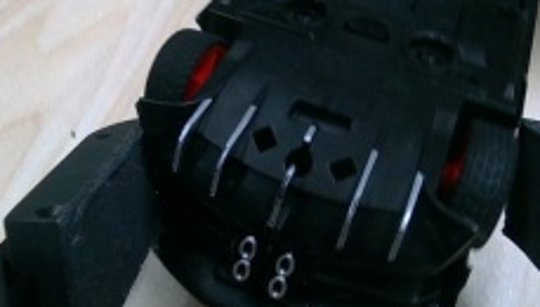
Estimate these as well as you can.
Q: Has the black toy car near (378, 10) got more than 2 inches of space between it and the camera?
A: Yes
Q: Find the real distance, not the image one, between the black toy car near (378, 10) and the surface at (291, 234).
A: 1.8 inches
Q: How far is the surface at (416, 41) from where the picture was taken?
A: 3.5 inches
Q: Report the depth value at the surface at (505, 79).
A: 3.3 inches
